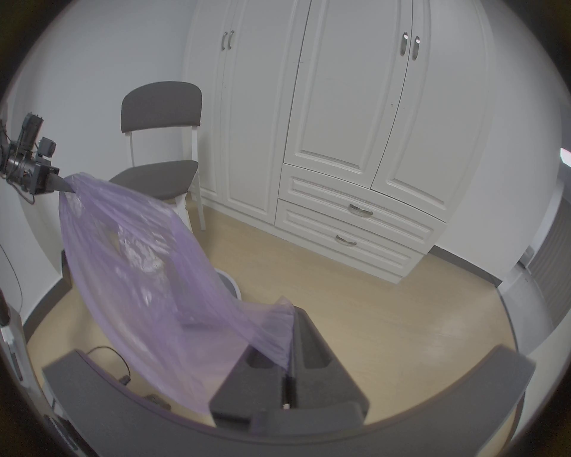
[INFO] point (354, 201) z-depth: 63 centimeters.
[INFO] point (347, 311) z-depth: 61 centimeters.
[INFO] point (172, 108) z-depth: 45 centimeters.
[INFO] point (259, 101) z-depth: 56 centimeters.
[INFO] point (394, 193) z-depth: 54 centimeters.
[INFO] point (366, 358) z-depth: 44 centimeters.
